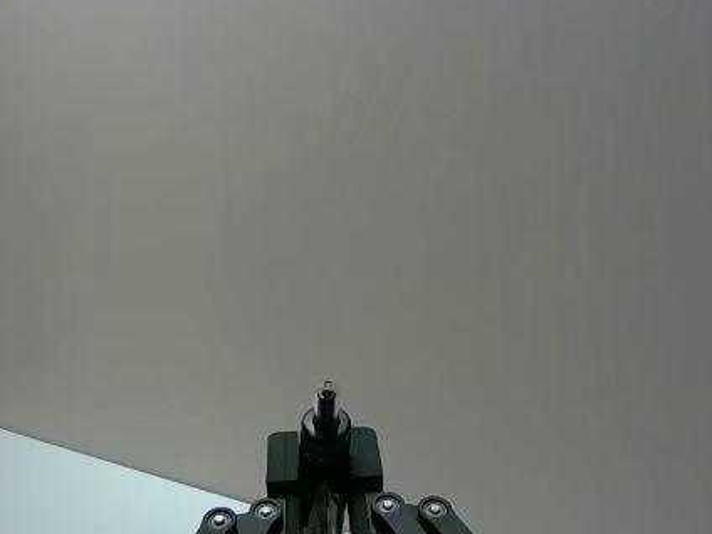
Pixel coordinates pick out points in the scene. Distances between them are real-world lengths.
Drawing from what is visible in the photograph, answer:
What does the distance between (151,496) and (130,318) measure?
0.556 ft

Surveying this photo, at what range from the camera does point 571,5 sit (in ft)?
1.211

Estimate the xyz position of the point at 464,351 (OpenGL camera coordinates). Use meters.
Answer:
(0.073, -0.058, -0.461)

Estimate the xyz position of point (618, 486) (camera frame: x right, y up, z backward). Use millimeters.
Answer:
(162, -136, -424)

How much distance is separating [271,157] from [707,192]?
294 mm

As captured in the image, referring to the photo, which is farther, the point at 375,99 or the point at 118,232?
the point at 118,232

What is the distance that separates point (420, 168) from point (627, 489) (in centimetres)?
23.8

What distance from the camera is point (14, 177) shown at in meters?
0.667

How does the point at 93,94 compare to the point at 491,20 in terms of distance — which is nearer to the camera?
the point at 491,20

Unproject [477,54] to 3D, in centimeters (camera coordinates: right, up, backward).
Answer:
(7.3, 12.9, -40.4)

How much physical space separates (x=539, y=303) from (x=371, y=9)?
0.716 ft

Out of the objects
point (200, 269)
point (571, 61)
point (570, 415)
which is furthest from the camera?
point (200, 269)

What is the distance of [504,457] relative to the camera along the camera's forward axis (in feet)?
1.521

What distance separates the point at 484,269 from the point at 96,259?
39.7 cm

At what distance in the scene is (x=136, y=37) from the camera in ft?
1.760

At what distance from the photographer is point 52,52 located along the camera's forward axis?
1.934 ft

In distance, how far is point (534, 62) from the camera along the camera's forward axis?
0.387 metres

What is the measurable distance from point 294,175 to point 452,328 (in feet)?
0.535

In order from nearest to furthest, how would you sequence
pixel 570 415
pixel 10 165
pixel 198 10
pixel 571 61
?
pixel 571 61 < pixel 570 415 < pixel 198 10 < pixel 10 165

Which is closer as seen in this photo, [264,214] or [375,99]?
[375,99]

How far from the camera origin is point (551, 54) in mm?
382

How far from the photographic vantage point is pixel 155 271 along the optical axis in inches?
23.74

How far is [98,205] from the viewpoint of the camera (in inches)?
24.31
